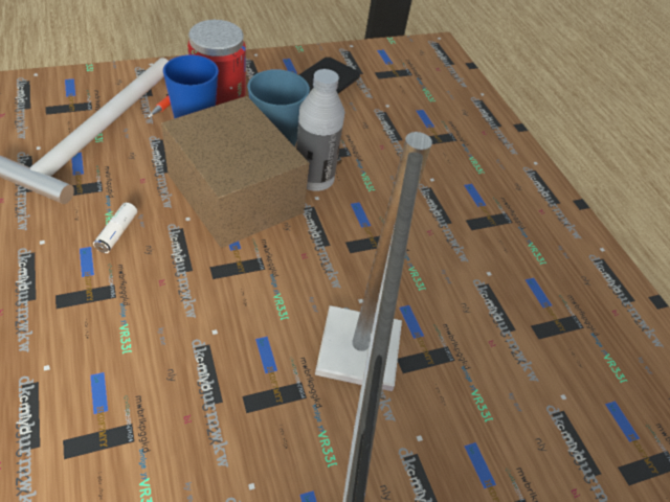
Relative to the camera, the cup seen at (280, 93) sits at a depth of 860 mm.
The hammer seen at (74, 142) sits 805 mm from the camera.
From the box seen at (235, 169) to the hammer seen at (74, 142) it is 261 mm.
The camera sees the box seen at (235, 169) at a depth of 707 mm.
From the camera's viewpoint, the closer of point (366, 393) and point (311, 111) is point (366, 393).
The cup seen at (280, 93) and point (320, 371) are 426 mm apart.
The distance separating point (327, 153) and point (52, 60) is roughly 1742 mm.
